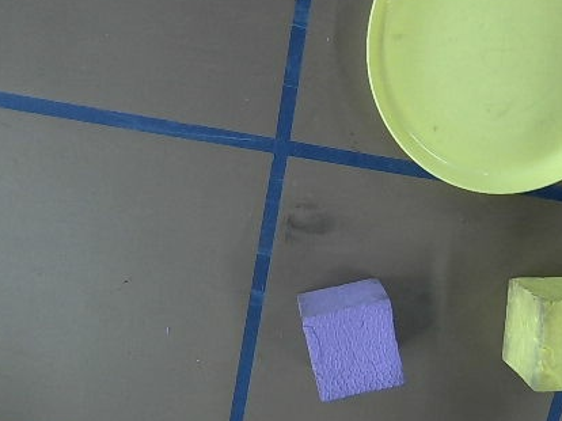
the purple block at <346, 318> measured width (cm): 5.4
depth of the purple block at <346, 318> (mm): 389
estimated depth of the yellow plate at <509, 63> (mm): 411
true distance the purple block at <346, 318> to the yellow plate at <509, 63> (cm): 20.0
